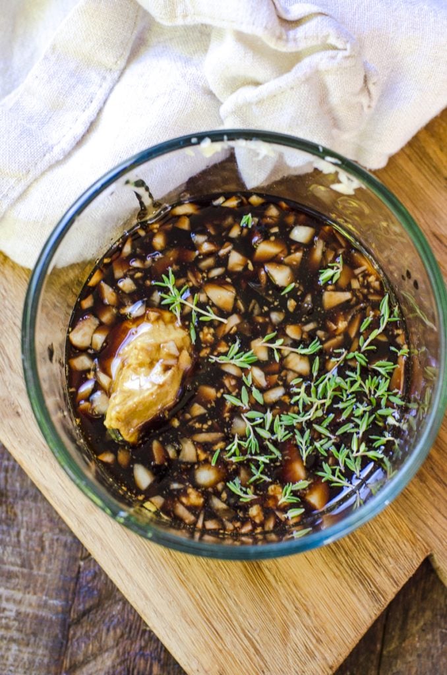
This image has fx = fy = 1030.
Tell me the distance from the viewpoint to the dark brown marinade. Give it in mm. Digits only.
=> 331
What's the straight distance from the dark brown marinade at (256, 317) over to the fresh thyme sprig at (180, 300) in mm? Digits only.
=> 25
What's the depth of the fresh thyme sprig at (180, 300) in this frame in mm? Digits only.
=> 329
depth from camera for the surface at (87, 62)
Give it in mm. Digits only.
=> 348
How far back from the lens is the surface at (215, 387) in mm? Digits only.
=> 328
Quick check: how far is the surface at (215, 387) from the surface at (87, 62) in mm? Digits only.
=> 119
